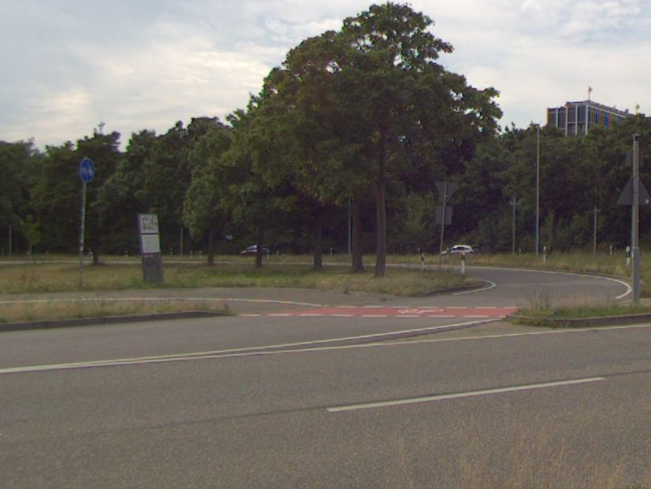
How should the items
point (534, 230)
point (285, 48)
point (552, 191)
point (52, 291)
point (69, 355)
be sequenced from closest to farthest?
point (69, 355)
point (52, 291)
point (285, 48)
point (552, 191)
point (534, 230)

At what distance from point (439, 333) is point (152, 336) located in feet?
14.1

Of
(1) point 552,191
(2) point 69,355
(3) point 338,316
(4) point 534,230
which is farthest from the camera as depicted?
(4) point 534,230

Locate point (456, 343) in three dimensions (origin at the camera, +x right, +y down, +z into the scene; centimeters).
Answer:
(174, 126, 1047)

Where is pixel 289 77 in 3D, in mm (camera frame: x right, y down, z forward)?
(-1337, -6301, 31671)

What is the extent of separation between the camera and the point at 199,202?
6531 cm

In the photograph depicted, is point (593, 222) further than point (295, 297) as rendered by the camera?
Yes

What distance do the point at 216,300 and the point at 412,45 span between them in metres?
17.0

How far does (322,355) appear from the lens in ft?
32.3

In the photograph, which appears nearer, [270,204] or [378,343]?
[378,343]

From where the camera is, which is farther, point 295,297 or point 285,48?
point 285,48

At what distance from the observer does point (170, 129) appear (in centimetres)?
7728

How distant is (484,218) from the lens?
7784 cm

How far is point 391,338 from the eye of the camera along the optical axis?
11.1m

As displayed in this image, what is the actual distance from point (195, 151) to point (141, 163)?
12796 millimetres

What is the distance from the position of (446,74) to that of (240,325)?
18.6 meters

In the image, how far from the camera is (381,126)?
1307 inches

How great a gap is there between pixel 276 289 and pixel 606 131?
163 feet

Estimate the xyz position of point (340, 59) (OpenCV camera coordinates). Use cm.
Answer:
(63, -675, 3029)

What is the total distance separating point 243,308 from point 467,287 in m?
8.85

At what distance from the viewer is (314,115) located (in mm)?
30940

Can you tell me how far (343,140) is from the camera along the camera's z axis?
30319 millimetres

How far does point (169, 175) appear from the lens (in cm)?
7387
